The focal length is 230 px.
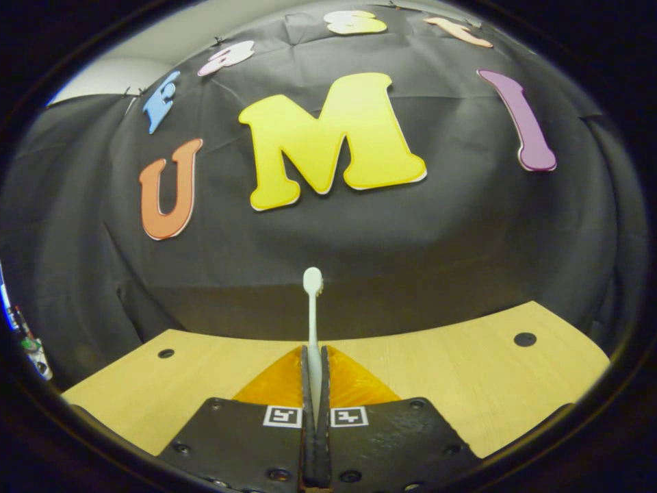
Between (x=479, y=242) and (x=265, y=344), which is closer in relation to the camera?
(x=479, y=242)

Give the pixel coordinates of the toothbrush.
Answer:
(313, 321)

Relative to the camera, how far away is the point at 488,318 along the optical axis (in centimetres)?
36.6

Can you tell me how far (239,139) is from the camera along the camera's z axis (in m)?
0.436

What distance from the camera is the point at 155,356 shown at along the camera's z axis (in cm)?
35.7

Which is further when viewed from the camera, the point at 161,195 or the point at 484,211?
the point at 161,195

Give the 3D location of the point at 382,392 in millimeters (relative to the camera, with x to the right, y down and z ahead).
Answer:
(26, 76, 77)

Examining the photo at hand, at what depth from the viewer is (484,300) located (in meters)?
0.378

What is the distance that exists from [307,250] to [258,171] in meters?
0.224

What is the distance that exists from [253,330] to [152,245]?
443 mm

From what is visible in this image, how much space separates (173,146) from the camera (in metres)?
0.486

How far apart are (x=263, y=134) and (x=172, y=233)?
1.277 feet

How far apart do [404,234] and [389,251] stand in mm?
46

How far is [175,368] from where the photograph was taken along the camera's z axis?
322 mm

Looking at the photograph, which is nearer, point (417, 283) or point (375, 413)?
point (375, 413)

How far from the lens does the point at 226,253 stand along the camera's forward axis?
469mm

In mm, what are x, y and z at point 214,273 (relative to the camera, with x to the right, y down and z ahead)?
(-279, 74, 480)

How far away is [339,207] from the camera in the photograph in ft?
1.329
